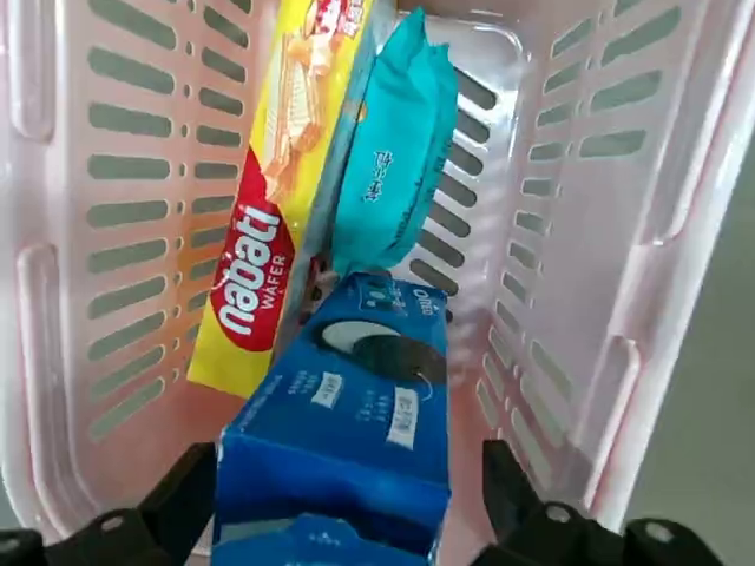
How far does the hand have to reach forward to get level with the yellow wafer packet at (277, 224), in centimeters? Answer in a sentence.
In the pointing direction, the distance still to close between the jaws and the yellow wafer packet at (277, 224) is 3.4 cm.

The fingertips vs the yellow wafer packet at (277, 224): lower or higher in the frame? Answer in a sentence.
The fingertips are lower in the frame.

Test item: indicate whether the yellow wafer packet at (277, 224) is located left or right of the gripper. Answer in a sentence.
The yellow wafer packet at (277, 224) lies to the gripper's left.

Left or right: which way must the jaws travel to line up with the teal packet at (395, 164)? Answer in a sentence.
The teal packet at (395, 164) lies to the gripper's right.

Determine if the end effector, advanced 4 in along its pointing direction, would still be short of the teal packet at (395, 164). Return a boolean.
false

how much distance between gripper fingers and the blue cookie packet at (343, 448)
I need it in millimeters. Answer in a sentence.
From the end effector fingertips to the blue cookie packet at (343, 448) it is 42 mm.

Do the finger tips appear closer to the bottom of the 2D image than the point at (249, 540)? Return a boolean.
False.

